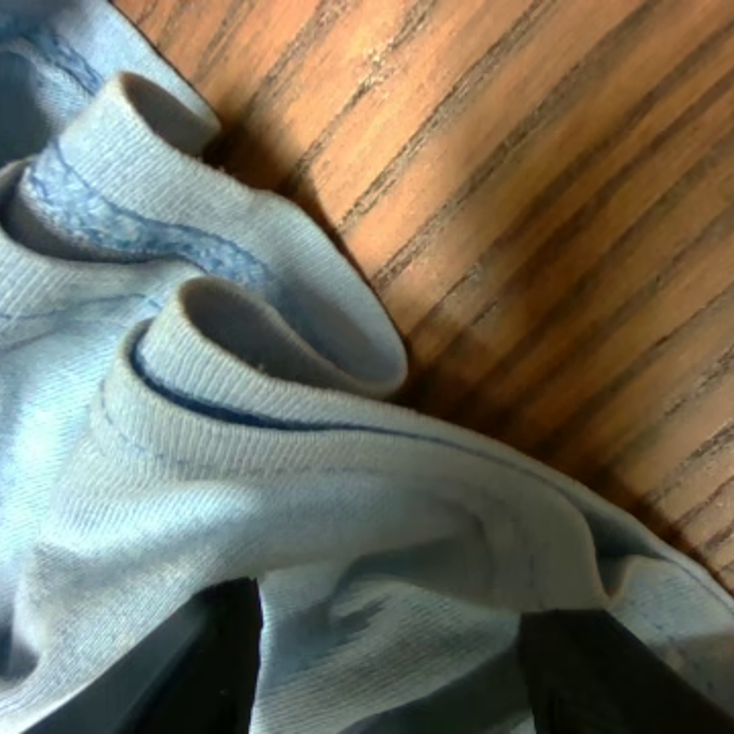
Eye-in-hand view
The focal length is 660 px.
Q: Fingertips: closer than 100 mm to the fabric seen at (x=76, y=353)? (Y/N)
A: Y
